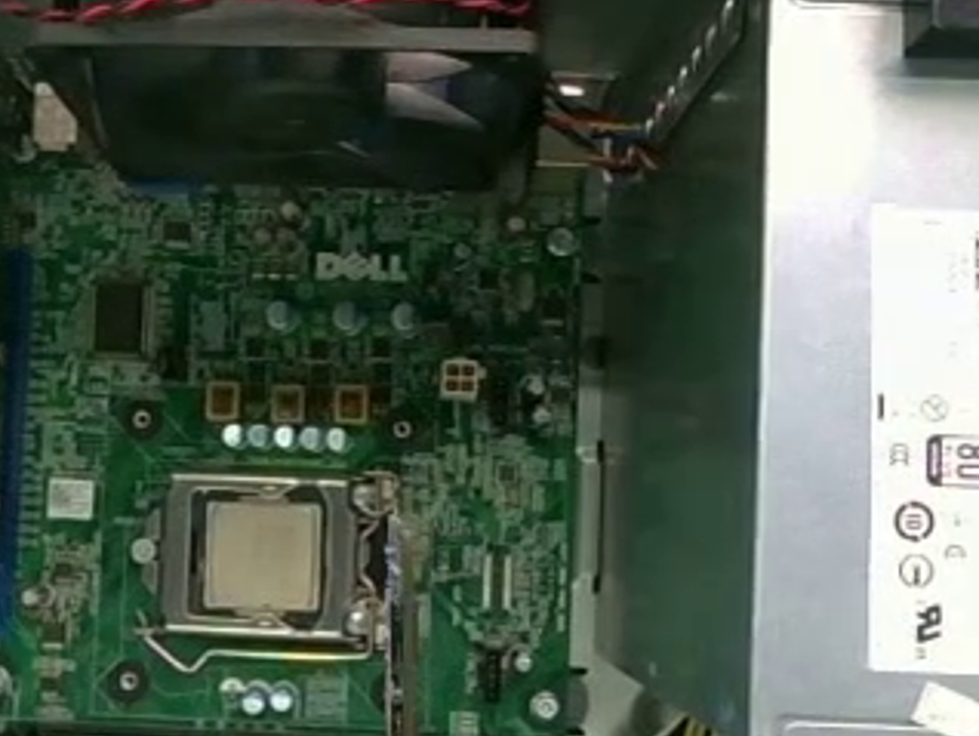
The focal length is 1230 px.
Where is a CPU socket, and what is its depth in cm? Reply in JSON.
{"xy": [257, 562], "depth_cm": 34.3}
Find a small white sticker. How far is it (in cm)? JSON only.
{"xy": [949, 715], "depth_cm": 20.1}
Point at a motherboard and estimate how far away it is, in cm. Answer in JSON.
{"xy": [93, 438], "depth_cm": 35.2}
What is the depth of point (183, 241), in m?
0.354
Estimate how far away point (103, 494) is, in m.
0.351
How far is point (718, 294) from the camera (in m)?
0.235
